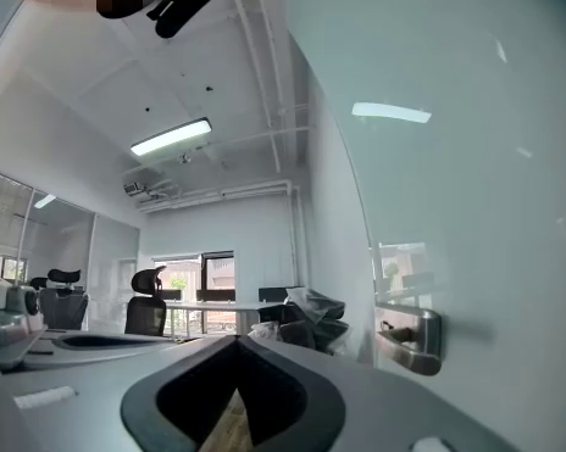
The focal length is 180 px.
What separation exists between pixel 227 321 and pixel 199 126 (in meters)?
3.431

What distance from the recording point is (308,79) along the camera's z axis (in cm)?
226.6

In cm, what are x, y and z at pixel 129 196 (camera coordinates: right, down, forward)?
(-352.4, -78.8, 339.0)

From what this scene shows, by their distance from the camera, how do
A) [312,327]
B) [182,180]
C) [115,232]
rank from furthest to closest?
[182,180], [115,232], [312,327]

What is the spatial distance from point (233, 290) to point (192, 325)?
1.261m

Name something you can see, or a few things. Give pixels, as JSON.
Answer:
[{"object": "handle", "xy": [411, 340]}]

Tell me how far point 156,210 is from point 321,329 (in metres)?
4.348

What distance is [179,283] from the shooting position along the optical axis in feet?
11.816

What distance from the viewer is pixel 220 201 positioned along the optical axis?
13.056 feet

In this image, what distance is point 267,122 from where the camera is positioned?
305.8 cm

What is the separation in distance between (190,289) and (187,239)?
1.153m

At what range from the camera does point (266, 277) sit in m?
3.462

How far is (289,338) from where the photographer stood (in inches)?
53.04

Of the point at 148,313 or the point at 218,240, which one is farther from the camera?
the point at 218,240

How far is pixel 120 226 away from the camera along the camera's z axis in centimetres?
303.7

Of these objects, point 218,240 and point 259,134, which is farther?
point 218,240

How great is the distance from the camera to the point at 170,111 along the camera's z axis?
96.81 inches

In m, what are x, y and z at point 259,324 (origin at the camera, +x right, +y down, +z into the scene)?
(-0.183, 0.858, 1.455)
